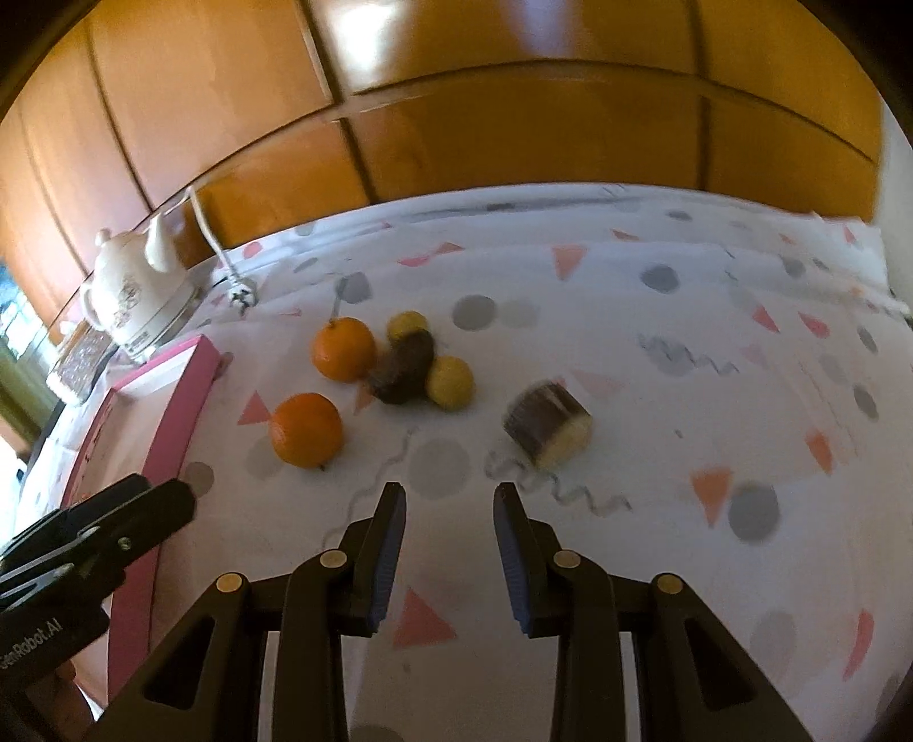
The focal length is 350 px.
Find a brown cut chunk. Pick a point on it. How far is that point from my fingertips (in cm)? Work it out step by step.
Where the fingertips would meet: at (451, 494), depth: about 12.9 cm
Brown cut chunk: at (546, 424), depth: about 13.8 cm
Ahead = object depth - fingertip depth = 13.8 - 12.9 = 0.9 cm
Right of the fingertips: about 3.9 cm
Down from the fingertips: about -2.6 cm
Straight-line distance = sqrt(ahead^2 + right^2 + down^2) = sqrt(0.9^2 + 3.9^2 + (-2.6)^2) = 4.8 cm
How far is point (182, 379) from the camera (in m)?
0.207
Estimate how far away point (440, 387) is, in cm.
17.5
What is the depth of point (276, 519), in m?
0.157
